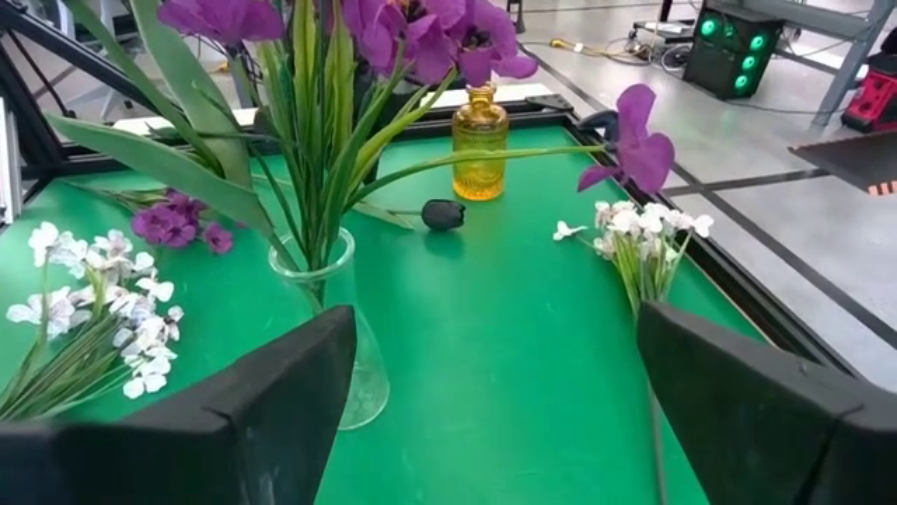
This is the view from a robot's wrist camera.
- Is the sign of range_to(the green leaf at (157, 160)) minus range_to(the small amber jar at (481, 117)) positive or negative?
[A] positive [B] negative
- [B] negative
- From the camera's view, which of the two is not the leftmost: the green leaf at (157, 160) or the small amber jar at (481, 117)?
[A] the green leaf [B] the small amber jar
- [B] the small amber jar
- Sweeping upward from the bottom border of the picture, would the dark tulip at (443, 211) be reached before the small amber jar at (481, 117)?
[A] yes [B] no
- [A] yes
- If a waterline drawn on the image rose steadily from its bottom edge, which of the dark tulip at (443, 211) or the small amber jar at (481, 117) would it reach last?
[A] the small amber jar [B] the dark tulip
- [A] the small amber jar
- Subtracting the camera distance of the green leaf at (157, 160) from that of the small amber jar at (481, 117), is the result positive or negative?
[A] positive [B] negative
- [A] positive
